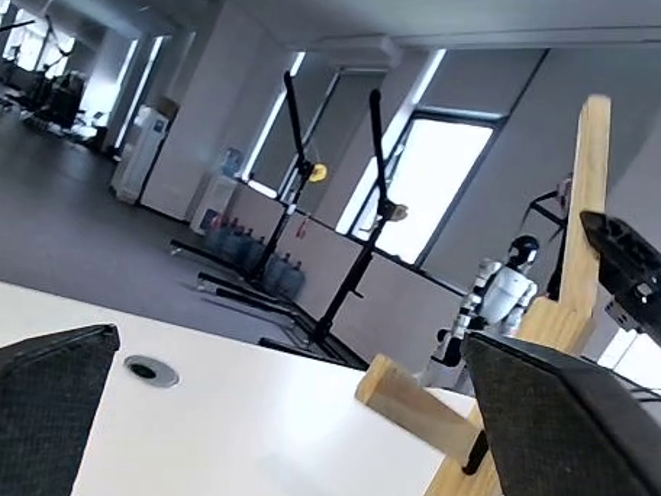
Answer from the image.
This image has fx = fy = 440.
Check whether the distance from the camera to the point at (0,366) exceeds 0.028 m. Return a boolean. true
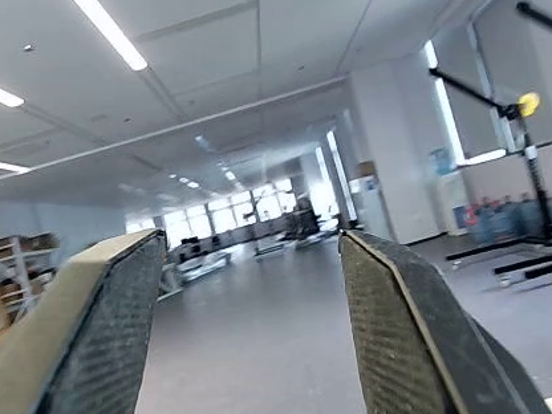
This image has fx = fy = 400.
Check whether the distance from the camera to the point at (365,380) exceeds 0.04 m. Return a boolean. true
